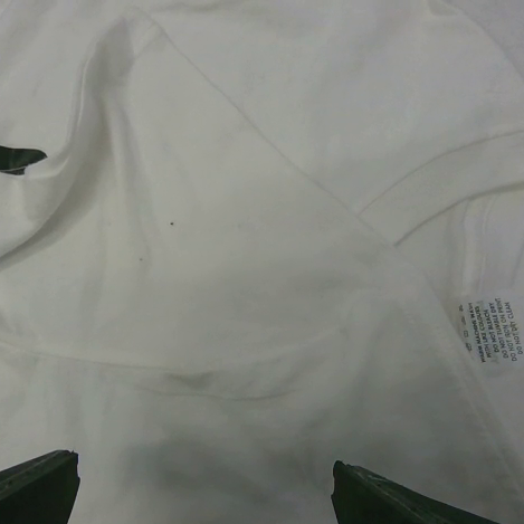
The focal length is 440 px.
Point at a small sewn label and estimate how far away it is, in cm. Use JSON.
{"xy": [491, 329], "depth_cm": 18.1}
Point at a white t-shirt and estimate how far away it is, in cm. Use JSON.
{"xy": [165, 304], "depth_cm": 19.4}
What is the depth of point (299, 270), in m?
0.191
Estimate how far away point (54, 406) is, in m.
0.192
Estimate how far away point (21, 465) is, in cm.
10.9
